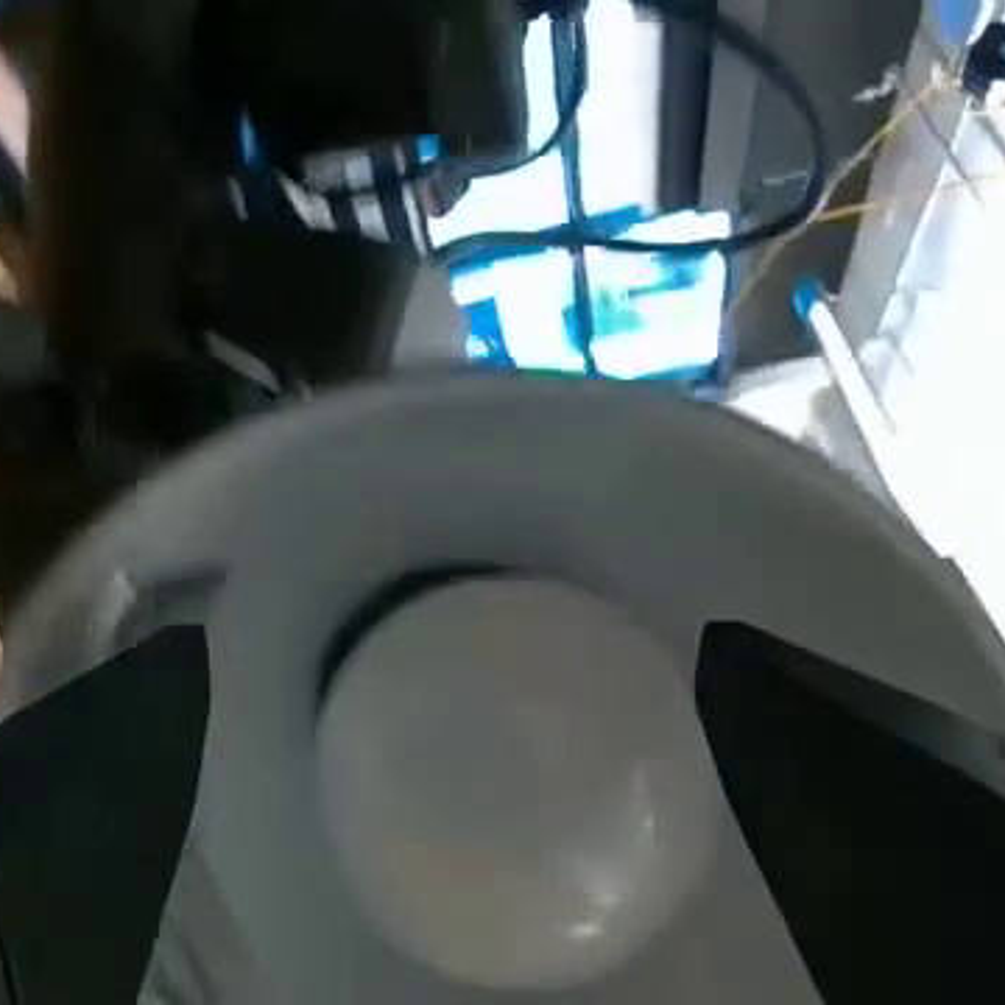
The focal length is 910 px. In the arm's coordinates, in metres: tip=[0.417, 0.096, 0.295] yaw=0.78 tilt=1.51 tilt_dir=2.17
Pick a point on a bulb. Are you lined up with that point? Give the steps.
Bulb: pixel (506, 757)
Going straight down, the gripper lands: left of the picture
Error right in the picture ≈ 0.038 m
Error up in the picture ≈ 0.017 m
Picture right, in the arm's axes = (cos(yaw), sin(yaw)) = (cos(0.78), sin(0.78)) = (0.711, 0.703)
Picture up, in the arm's axes = (-sin(yaw), cos(yaw)) = (-0.703, 0.711)
Move = error right · picture right + error up · picture up = 0.038 · (0.711, 0.703) + 0.017 · (-0.703, 0.711) = (0.015, 0.039) m
Goal = tip + move = (0.417, 0.096) + (0.015, 0.039) = (0.432, 0.135) m
Distance to move = √(0.015² + 0.039²) = 0.042 m
Lined up (within 0.02 m)? 0.042 ≥ 0.02, so no
